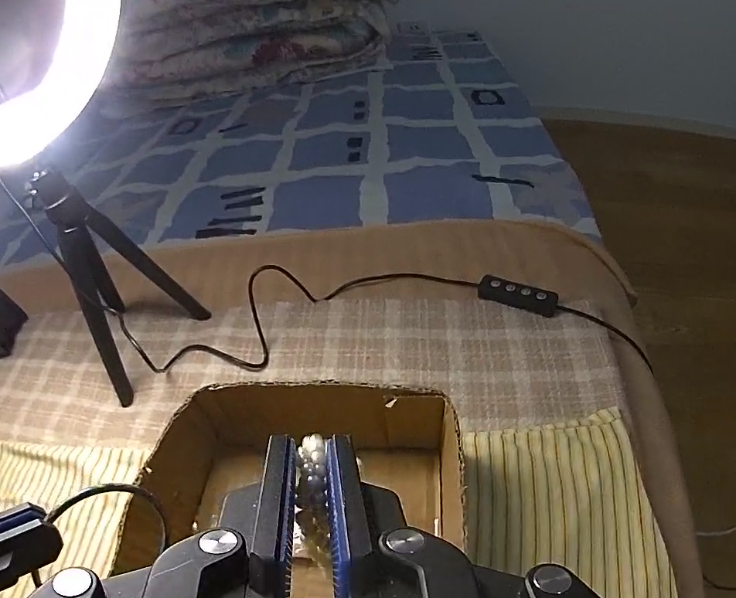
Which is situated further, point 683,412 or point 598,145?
point 598,145

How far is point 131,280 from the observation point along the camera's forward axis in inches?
18.84

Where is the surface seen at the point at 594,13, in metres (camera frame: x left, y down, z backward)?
(-0.739, -0.898, -1.182)

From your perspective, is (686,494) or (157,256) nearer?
(686,494)

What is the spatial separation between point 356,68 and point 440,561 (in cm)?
104.6

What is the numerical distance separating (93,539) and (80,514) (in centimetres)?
2.5

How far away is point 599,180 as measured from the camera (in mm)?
1157

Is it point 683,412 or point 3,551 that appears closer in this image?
point 3,551

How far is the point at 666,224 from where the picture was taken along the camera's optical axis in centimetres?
100.2

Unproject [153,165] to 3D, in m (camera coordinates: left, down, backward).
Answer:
(0.356, -0.231, -0.724)

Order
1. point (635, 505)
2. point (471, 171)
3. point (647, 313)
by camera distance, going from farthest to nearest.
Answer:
point (647, 313), point (471, 171), point (635, 505)

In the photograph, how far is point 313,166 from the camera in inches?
25.52

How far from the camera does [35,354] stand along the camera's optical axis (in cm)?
40.9

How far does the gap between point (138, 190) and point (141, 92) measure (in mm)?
458

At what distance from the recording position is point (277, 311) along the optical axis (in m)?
0.414

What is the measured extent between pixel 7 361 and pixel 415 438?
17.18 inches

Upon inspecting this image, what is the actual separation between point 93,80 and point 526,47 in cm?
142.6

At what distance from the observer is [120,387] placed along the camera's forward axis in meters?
0.358

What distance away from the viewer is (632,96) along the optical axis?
1.355 m

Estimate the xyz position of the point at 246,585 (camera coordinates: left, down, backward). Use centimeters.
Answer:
(1.9, 4.8, -6.8)

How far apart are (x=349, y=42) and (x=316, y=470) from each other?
3.197ft

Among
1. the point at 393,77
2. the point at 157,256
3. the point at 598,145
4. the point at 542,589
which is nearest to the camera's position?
the point at 542,589

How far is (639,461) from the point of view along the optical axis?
0.906 ft
